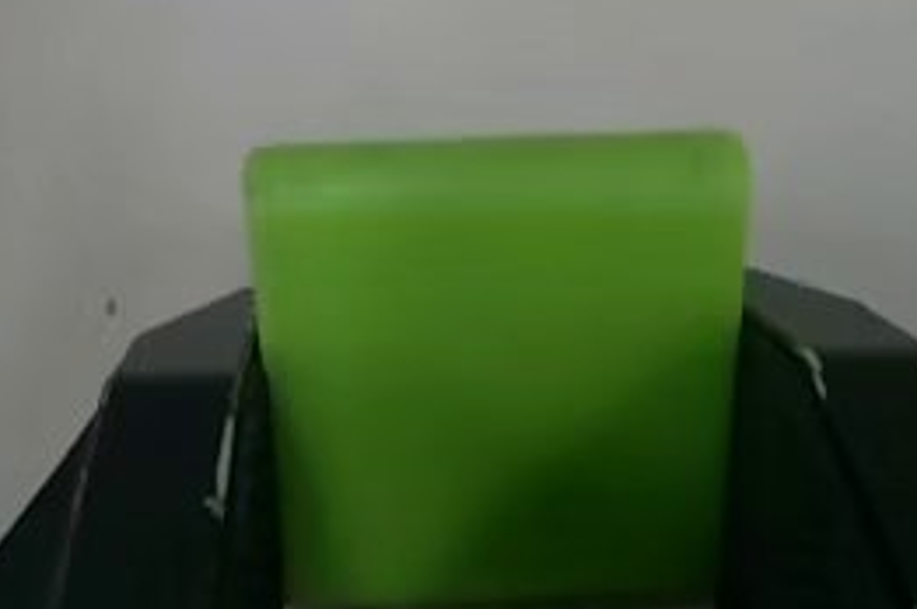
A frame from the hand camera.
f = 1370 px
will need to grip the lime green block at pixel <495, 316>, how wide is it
2.8 cm.

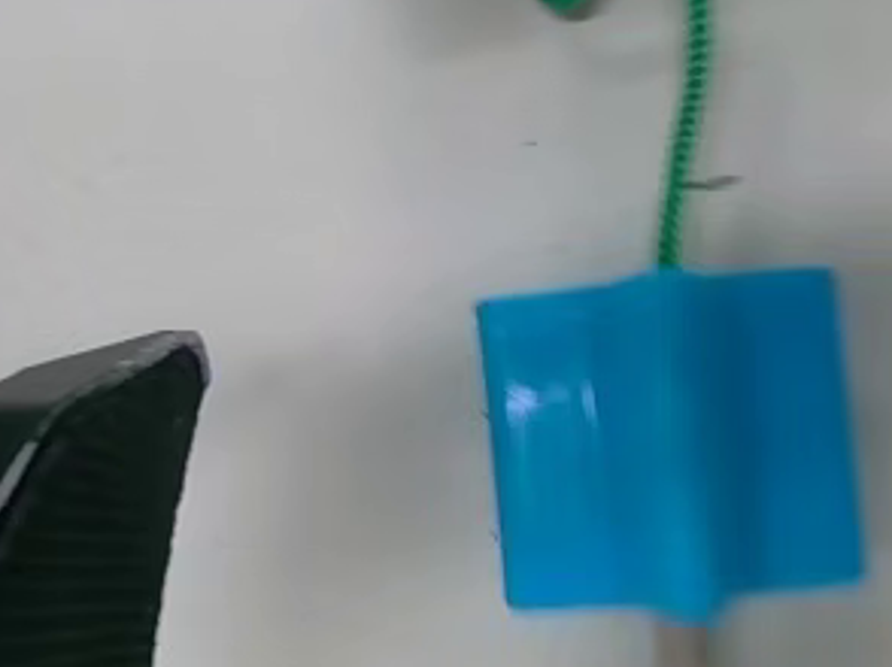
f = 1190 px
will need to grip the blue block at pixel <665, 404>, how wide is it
3.3 cm.

